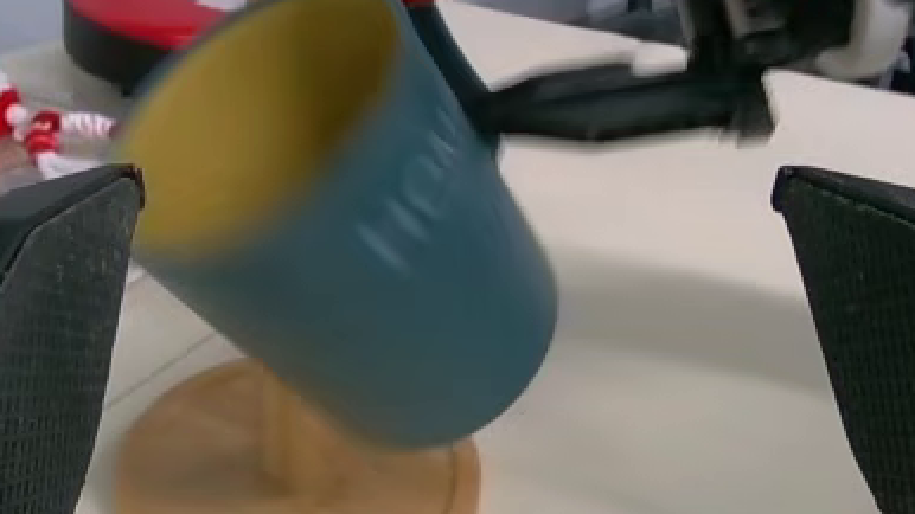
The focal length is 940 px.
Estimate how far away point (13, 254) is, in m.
0.072
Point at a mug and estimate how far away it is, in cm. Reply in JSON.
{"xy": [333, 214], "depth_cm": 19.0}
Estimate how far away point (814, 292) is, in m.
0.095
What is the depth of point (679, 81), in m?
0.244
